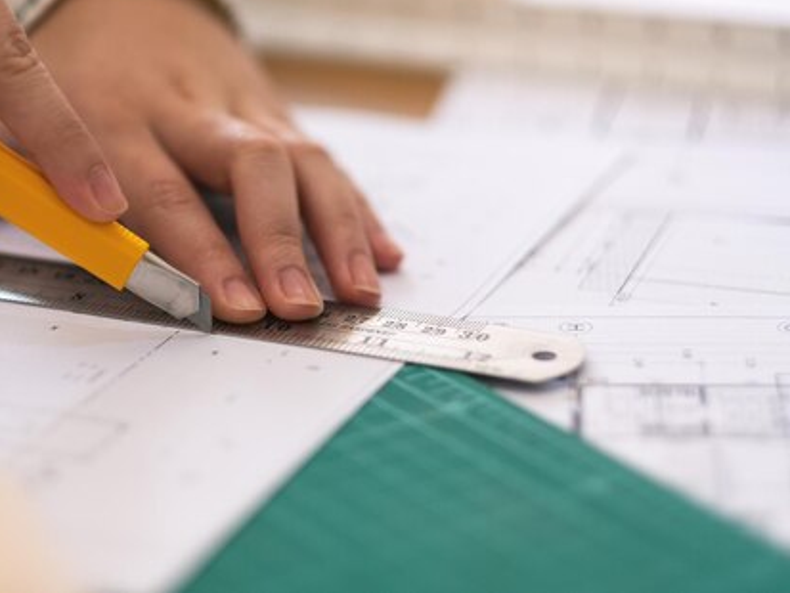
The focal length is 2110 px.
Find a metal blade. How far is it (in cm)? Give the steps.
Pixel: (171, 291)
Edges: (136, 266), (213, 322)
Apparent size = √((213 - 136)² + (322 - 266)²) = 95 px
Actual size ≈ 2.3 cm
Distance from the camera = focal length · actual size / apparent size = 2110 · 2.3 / 95 = 51.1 cm
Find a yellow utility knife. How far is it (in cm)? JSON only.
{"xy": [44, 211], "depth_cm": 50.5}
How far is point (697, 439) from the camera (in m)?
0.459
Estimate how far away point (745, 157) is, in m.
0.616
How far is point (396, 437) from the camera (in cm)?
46.3
